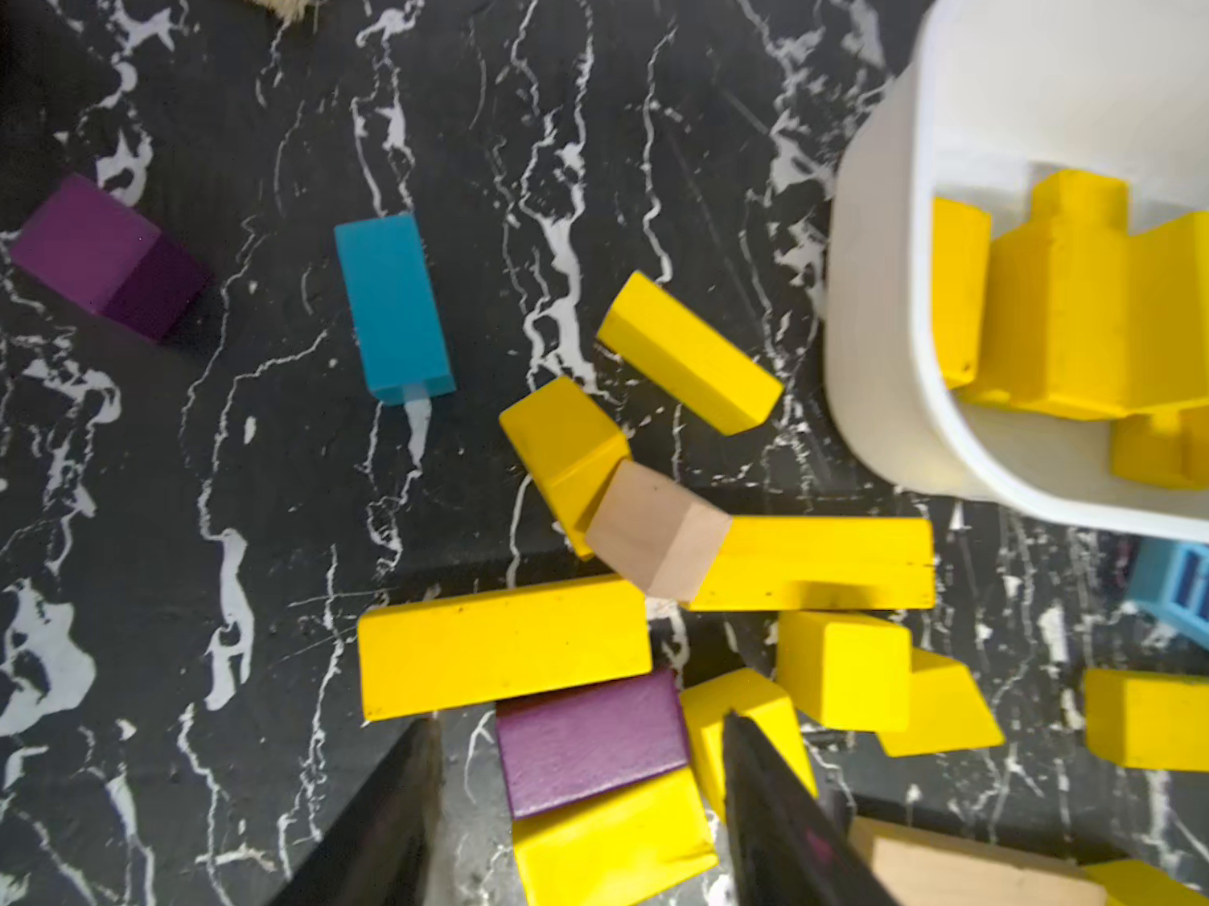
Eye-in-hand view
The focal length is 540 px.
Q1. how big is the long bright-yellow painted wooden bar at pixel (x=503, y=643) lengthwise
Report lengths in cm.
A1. Around 8.9 centimeters.

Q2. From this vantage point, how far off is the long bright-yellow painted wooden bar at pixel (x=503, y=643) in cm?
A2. Around 16.8 centimeters.

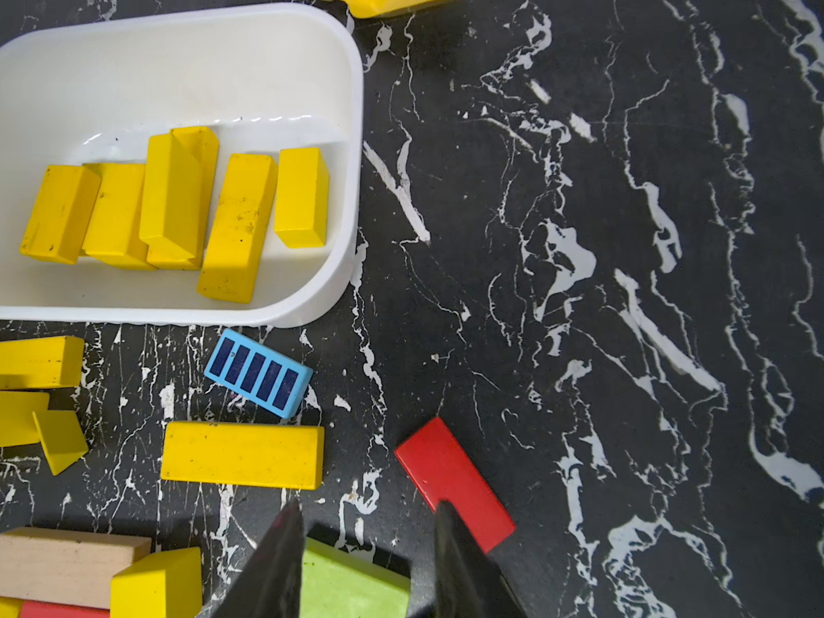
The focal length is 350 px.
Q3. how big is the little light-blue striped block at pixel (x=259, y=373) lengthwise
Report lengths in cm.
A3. Around 5.9 centimeters.

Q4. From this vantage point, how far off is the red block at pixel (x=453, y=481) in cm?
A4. Around 17.7 centimeters.

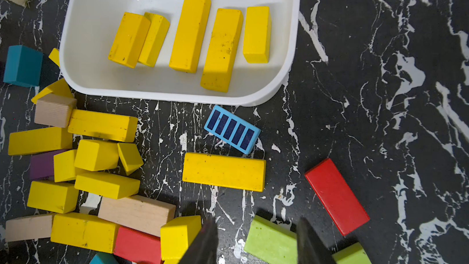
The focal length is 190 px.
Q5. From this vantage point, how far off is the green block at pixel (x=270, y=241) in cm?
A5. Around 18.9 centimeters.

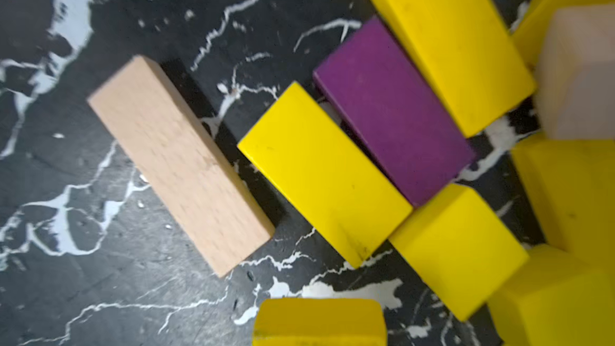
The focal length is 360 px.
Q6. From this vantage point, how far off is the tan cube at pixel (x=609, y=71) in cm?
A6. Around 10.1 centimeters.

